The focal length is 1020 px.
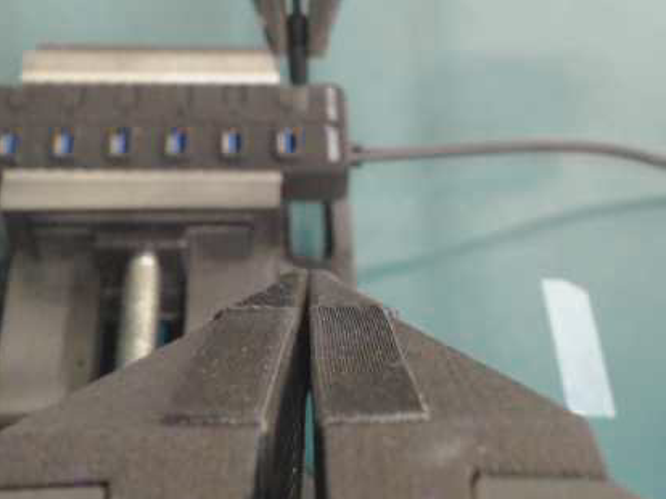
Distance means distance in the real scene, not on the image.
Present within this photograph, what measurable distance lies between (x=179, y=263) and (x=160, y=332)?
31 mm

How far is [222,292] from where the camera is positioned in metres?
0.38

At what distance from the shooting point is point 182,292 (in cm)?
38.5

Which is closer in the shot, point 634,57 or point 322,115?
point 322,115

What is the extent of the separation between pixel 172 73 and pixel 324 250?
94 millimetres

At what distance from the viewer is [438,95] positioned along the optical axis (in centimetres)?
48.0

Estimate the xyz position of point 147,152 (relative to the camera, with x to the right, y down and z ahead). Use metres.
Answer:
(-0.069, -0.036, 0.378)

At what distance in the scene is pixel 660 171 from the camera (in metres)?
0.46

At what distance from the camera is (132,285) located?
361 millimetres

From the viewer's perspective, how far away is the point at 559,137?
468 millimetres

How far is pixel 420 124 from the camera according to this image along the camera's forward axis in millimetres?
468

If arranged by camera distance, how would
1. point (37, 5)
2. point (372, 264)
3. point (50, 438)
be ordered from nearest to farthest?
1. point (50, 438)
2. point (372, 264)
3. point (37, 5)

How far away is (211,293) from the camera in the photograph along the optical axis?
377mm

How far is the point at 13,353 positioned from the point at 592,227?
242 mm

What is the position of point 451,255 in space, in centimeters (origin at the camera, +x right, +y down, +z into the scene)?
(4.9, 0.2, 42.6)

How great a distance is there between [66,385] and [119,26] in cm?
21.0

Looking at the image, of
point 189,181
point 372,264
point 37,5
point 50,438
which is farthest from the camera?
point 37,5

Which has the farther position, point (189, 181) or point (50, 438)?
point (189, 181)

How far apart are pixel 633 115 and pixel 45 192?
273 millimetres

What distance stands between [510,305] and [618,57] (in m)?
0.16

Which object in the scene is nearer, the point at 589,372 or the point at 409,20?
the point at 589,372

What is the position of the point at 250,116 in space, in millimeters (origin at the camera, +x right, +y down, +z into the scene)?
(-32, -51, 391)

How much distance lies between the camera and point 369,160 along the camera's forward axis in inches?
15.71
